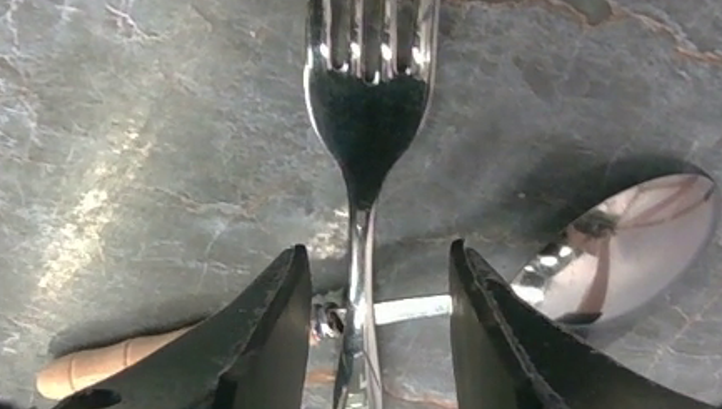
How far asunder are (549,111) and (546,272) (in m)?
0.040

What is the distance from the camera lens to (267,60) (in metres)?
0.130

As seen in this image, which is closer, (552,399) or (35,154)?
(552,399)

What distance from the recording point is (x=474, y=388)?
0.378 feet

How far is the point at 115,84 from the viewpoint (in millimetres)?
132

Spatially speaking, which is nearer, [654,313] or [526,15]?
[526,15]

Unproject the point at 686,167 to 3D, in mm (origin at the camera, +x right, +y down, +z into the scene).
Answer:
(69, -8, 151)

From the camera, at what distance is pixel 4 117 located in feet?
0.450

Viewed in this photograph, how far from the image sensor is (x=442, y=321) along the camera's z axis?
0.184 m

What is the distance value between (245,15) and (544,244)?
8.6 cm

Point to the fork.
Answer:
(367, 104)

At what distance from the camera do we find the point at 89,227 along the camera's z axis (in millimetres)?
158

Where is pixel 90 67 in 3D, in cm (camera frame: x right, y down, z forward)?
(-4.8, -2.5, 13.0)

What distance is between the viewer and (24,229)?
0.158m

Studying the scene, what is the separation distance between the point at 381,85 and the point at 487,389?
0.057 m

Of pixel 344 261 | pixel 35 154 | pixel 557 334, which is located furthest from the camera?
pixel 344 261

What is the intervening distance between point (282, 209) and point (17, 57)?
0.058 meters

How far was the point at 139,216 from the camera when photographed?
15.6cm
